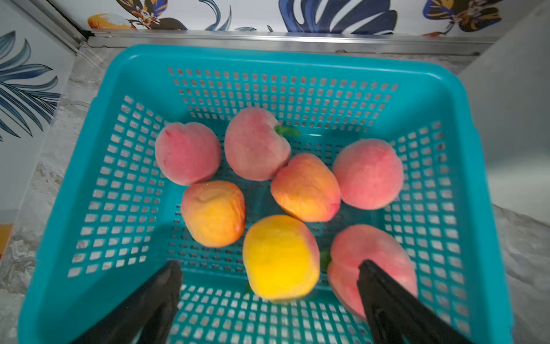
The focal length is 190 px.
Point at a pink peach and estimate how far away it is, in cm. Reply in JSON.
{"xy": [256, 148], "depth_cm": 19.9}
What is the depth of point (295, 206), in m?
0.195
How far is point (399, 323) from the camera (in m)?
0.068
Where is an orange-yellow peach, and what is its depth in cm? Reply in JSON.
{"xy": [304, 184], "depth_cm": 19.4}
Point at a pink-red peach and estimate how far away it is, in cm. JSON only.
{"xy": [188, 149], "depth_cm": 21.1}
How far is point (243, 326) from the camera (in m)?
0.185
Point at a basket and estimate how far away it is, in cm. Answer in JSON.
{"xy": [115, 231], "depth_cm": 20.5}
